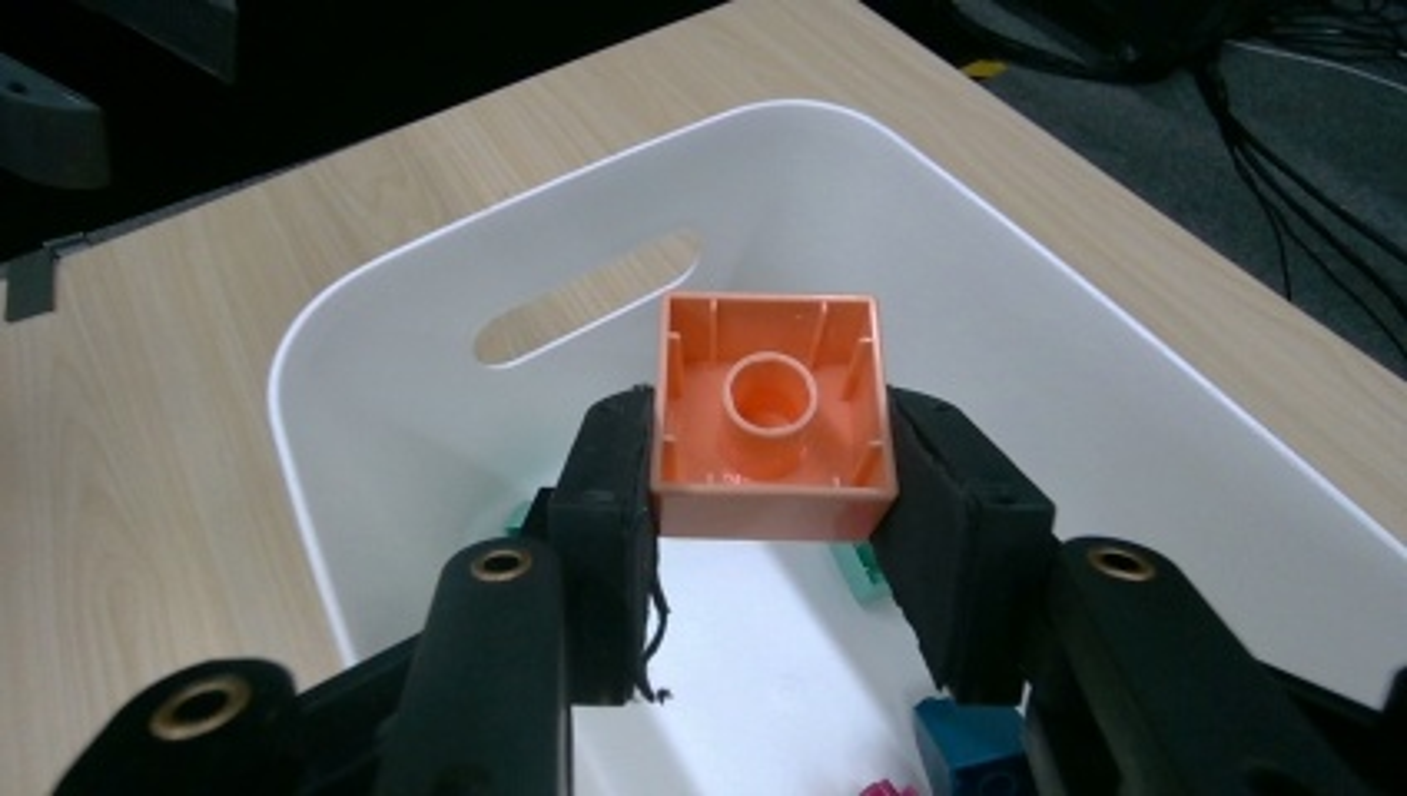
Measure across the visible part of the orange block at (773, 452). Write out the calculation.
Real span ≈ 3.3 cm
Endpoints: (773, 296), (773, 538)
Apparent span = 538 − 296 = 242 px
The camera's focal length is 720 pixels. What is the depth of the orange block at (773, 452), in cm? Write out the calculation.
Depth = focal length × real span ÷ apparent span = 720 × 3.3 ÷ 242 = 9.8 cm
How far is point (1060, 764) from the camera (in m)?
0.066
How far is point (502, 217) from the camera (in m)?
0.194
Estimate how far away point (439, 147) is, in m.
0.430
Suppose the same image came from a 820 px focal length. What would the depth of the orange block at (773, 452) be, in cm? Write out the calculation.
Depth = focal length × real span ÷ apparent span = 820 × 3.3 ÷ 242 = 11.2 cm
